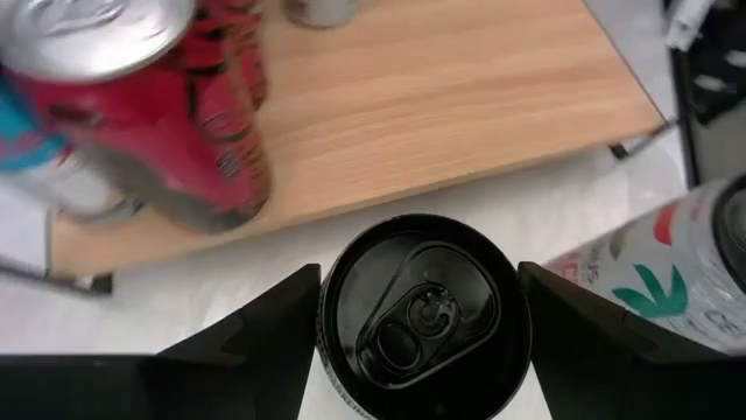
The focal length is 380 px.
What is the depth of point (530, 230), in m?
0.279
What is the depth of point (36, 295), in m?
0.230
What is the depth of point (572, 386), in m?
0.075
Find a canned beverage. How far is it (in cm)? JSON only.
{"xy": [125, 68], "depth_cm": 10.2}
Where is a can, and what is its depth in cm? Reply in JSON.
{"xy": [664, 266], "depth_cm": 12.7}
